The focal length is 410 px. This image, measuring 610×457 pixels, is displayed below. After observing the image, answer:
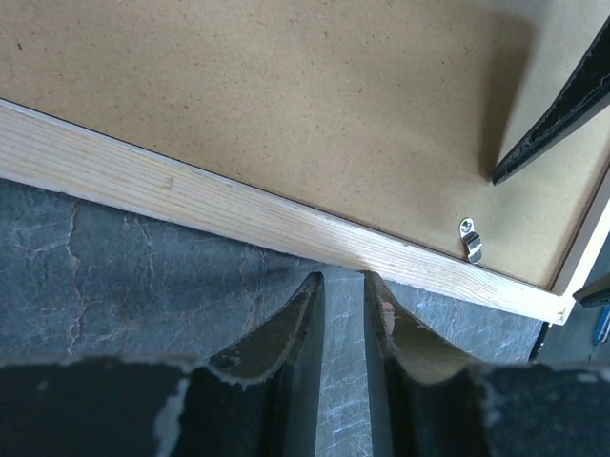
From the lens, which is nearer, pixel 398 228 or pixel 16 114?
pixel 16 114

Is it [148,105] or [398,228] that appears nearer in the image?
[148,105]

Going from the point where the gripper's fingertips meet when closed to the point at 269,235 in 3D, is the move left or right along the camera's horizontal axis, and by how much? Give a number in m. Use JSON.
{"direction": "left", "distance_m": 0.025}

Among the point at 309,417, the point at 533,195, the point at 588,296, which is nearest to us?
the point at 309,417

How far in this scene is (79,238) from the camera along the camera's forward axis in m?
0.123

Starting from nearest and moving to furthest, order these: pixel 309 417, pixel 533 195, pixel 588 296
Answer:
1. pixel 309 417
2. pixel 588 296
3. pixel 533 195

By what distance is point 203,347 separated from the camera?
15.0 centimetres

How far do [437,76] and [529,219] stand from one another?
0.091 meters

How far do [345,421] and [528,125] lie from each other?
0.158 meters

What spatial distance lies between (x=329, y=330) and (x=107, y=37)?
0.412ft

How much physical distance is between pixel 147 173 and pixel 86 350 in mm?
61

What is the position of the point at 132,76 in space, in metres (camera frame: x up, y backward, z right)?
(0.038, -0.107, -0.042)

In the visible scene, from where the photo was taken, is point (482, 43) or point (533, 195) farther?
point (533, 195)

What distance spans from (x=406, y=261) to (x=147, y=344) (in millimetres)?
96

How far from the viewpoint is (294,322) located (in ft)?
0.317

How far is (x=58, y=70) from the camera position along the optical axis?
101mm

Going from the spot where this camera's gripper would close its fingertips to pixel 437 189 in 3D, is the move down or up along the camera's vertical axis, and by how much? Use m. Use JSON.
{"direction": "up", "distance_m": 0.034}

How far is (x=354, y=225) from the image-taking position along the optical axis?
0.145m

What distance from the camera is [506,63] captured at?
155mm

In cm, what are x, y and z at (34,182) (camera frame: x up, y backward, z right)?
(1.1, -10.7, -6.5)

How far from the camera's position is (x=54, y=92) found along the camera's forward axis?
102mm

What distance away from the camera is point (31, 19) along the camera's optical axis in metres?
0.097

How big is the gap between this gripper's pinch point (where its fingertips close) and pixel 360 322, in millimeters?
38

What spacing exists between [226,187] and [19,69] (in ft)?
0.175

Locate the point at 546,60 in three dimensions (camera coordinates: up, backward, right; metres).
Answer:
(0.071, -0.163, 0.102)

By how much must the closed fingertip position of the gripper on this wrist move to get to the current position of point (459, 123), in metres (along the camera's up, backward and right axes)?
(0.060, -0.005, 0.046)

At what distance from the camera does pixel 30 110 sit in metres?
0.102
